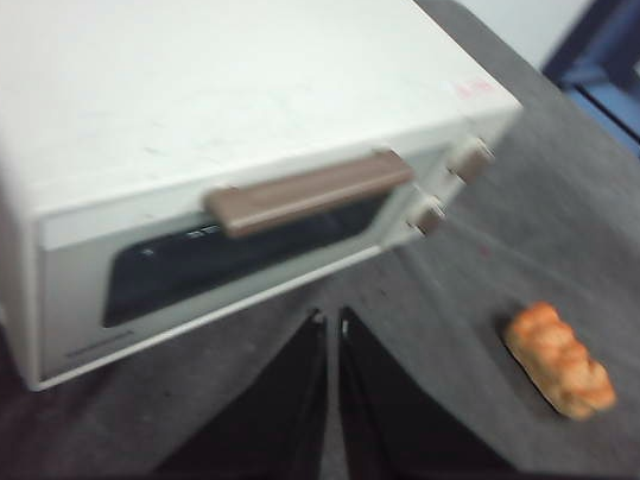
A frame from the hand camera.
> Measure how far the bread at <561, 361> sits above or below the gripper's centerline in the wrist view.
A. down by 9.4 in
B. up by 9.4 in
A
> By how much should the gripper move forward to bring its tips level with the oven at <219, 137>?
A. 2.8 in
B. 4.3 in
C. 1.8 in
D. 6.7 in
D
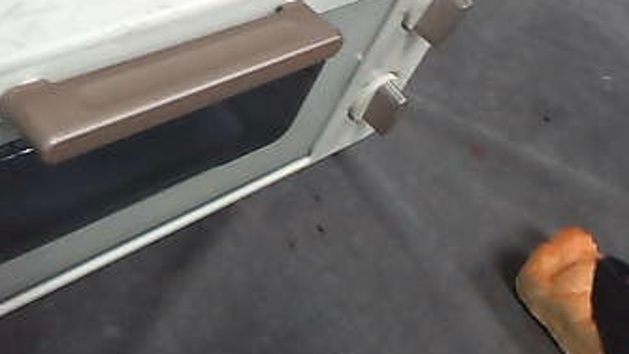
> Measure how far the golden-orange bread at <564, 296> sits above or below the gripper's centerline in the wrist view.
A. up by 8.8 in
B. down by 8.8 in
B
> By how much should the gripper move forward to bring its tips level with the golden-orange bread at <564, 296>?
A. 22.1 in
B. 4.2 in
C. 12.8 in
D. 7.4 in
C
